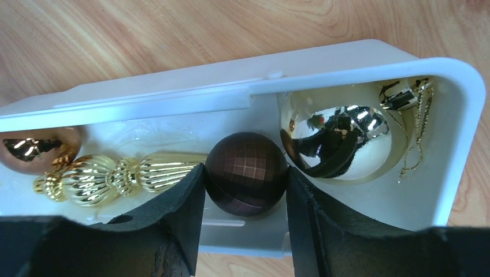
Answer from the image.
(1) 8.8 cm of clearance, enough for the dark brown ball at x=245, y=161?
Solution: Yep.
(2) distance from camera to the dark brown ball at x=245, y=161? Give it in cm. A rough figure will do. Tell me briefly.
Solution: Estimated at 12 cm.
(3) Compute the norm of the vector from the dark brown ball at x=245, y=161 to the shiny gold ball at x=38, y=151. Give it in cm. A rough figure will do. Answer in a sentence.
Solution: That's roughly 14 cm.
